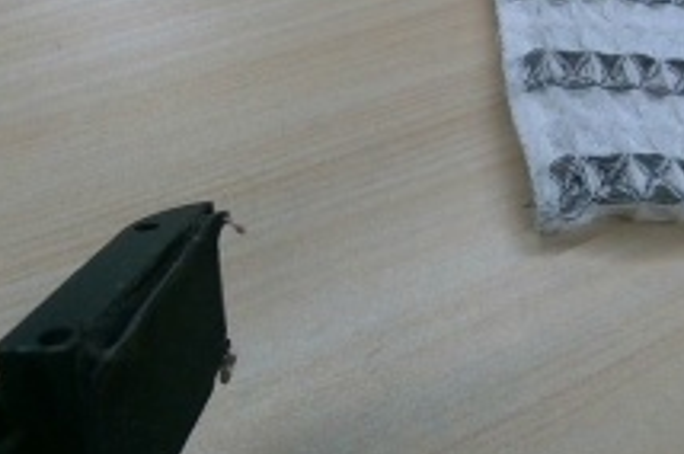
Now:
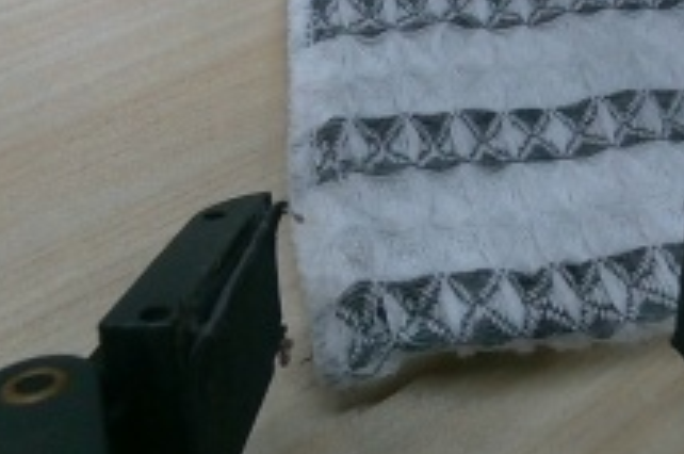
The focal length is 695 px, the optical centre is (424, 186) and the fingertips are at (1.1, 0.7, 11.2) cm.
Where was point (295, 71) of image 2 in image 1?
[503, 17]
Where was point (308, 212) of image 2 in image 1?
[522, 108]
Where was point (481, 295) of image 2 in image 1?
[656, 171]
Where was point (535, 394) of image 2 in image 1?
out of view
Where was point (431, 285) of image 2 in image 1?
[620, 160]
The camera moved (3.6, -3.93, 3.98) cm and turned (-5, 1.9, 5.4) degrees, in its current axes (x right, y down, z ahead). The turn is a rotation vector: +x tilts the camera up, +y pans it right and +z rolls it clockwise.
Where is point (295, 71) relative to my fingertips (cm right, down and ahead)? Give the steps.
In image 1: (503, 17)
Lens distortion: small
Without the rotation = (503, 17) rotated by (5, -1.9, -5.4) degrees = (462, -54)
Parallax in x = 462 − 295 = 167 px
Pixels from centre = 462 − 424 = 38 px
Depth = (focal length × move right − pixels from centre × move ahead) ÷ parallax = (695 × 3.6 − 38 × 3.98) ÷ 167 = (2502 − 151.24) ÷ 167 = 2350.76 ÷ 167 = 14.1 cm
Right of the camera = (x − centre x) × depth ÷ focal length = (295 − 424) × 14.1 ÷ 695 = -2.6 cm
Down from the camera = (y − centre y) × depth ÷ focal length = (71 − 186) × 14.1 ÷ 695 = -2.3 cm
Offset = (right, down, depth) − fingertips = (-2.6, -2.3, 14.1) − (1.1, 0.7, 11.2) = (-3.7, -3.0, 2.9) cm
Between the fingers? no
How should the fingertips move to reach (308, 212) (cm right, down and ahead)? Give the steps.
In image 1: (522, 108)
Lens distortion: small
Without the rotation = (522, 108) rotated by (5, -1.9, -5.4) degrees = (489, 38)
Parallax in x = 489 − 308 = 181 px
Pixels from centre = 489 − 424 = 65 px
Depth = (focal length × move right − pixels from centre × move ahead) ÷ parallax = (695 × 3.6 − 65 × 3.98) ÷ 181 = (2502 − 258.7) ÷ 181 = 2243.3 ÷ 181 = 12.4 cm
Right of the camera = (x − centre x) × depth ÷ focal length = (308 − 424) × 12.4 ÷ 695 = -2.1 cm
Down from the camera = (y − centre y) × depth ÷ focal length = (212 − 186) × 12.4 ÷ 695 = 0.5 cm
Offset = (right, down, depth) − fingertips = (-2.1, 0.5, 12.4) − (1.1, 0.7, 11.2) = (-3.2, -0.2, 1.2) cm
Between the fingers? maybe
